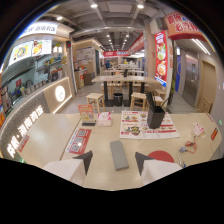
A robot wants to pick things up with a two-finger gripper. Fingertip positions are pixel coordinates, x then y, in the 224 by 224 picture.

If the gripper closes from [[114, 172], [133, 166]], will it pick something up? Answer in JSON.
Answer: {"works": false, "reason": "slips"}

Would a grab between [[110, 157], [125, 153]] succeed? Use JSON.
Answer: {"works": true}

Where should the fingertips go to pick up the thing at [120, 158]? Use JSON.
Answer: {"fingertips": [[110, 156], [126, 153]]}

